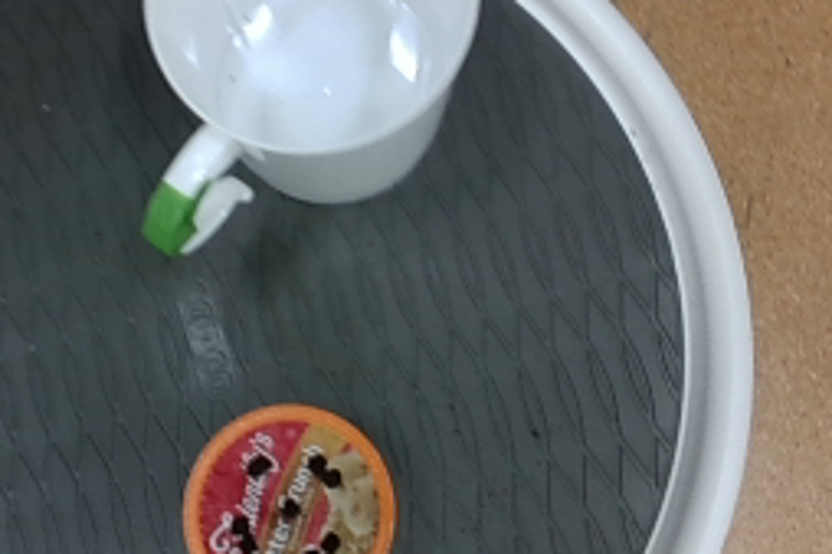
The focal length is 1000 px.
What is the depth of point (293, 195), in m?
0.291
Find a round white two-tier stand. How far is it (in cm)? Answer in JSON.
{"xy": [718, 342], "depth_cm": 27.3}
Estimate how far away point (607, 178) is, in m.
0.290
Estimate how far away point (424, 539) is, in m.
0.278
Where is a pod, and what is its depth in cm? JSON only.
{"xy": [286, 522], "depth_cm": 24.1}
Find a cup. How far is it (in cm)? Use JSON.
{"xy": [309, 40], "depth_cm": 29.1}
